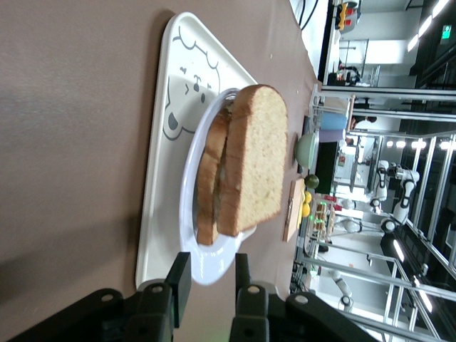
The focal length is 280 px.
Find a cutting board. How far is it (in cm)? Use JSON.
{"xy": [295, 199], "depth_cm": 110.5}
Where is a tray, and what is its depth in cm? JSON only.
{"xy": [197, 68], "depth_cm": 28.3}
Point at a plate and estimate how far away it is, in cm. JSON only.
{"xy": [211, 260], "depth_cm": 31.4}
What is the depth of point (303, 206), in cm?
133.6
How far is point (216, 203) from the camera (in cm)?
26.5
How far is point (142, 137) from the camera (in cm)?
22.6
